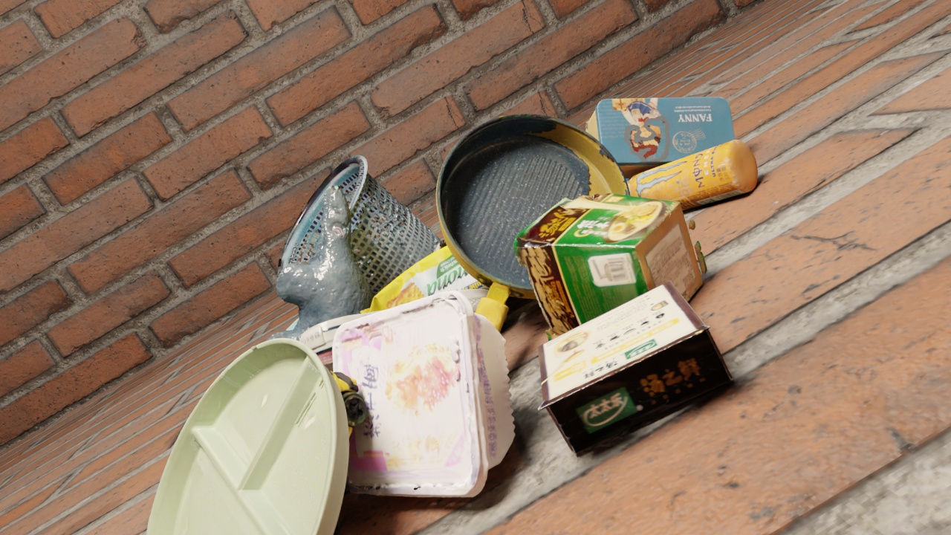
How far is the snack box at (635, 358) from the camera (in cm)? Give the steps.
Opposite edges: (540, 407), (706, 325)
Physical size ≈ 12.5 cm
Apparent size = √((706 - 540)² + (407 - 325)²) = 185 px
Focal length ≈ 680 px
Distance from the camera = focal length · physical size / apparent size = 680 · 12.5 / 185 = 45.9 cm
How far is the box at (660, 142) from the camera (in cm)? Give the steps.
Opposite edges: (587, 131), (733, 128)
Physical size ≈ 18.1 cm
Apparent size = √((733 - 587)² + (131 - 128)²) = 146 px
Distance from the camera = focal length · physical size / apparent size = 680 · 18.1 / 146 = 84.3 cm
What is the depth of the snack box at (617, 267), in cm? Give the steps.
Opposite edges: (527, 272), (691, 227)
Physical size ≈ 14.3 cm
Apparent size = √((691 - 527)² + (272 - 227)²) = 170 px
Distance from the camera = focal length · physical size / apparent size = 680 · 14.3 / 170 = 57.2 cm
